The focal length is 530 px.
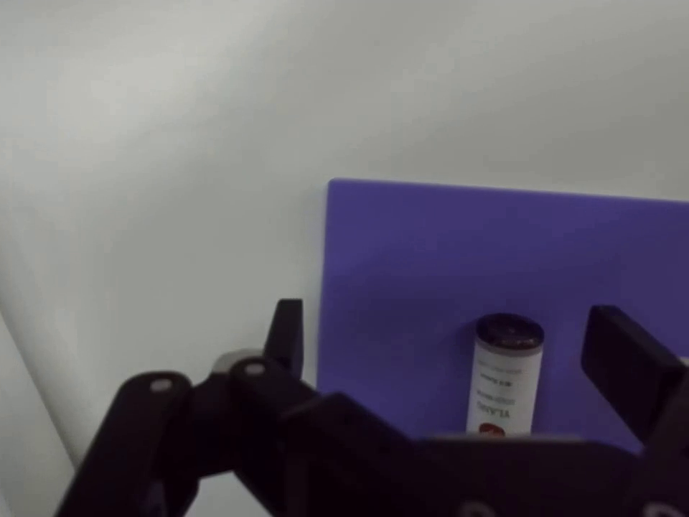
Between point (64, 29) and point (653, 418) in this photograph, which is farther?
point (64, 29)

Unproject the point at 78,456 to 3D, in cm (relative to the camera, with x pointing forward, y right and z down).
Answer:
(24.0, -12.1, 9.0)

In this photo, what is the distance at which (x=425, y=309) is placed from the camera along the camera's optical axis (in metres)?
0.206

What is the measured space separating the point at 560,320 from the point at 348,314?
0.271 feet

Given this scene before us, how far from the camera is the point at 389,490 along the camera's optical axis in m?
0.074

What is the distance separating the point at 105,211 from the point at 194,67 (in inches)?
2.56

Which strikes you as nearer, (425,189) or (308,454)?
(308,454)

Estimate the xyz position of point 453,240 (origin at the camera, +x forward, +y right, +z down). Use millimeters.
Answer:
(197, 41, -7)

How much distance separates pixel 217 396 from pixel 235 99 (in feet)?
0.371

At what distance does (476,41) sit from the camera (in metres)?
0.176

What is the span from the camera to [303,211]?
0.197 metres

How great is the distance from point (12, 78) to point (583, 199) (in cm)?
20.8

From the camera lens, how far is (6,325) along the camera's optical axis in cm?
21.6

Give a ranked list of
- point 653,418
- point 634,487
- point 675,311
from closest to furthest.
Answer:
point 634,487 → point 653,418 → point 675,311

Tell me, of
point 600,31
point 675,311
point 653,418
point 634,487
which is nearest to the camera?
point 634,487

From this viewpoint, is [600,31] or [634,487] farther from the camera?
[600,31]

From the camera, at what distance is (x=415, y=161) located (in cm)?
18.9

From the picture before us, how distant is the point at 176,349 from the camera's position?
0.219 metres

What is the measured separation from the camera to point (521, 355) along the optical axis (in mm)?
183

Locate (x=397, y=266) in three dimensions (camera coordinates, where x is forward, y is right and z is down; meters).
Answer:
(0.201, 0.020, 0.003)

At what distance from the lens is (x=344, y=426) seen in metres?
0.090

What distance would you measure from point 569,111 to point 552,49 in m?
0.021

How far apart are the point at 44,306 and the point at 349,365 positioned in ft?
0.416
